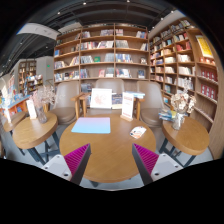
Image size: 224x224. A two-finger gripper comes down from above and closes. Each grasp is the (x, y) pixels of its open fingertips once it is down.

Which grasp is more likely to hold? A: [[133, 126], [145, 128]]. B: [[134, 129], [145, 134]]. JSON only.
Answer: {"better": "B", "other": "misses"}

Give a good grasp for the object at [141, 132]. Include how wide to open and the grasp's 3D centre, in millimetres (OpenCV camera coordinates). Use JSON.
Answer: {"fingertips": [[130, 131], [141, 137]], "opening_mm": 87, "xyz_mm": [145, 138, 507]}

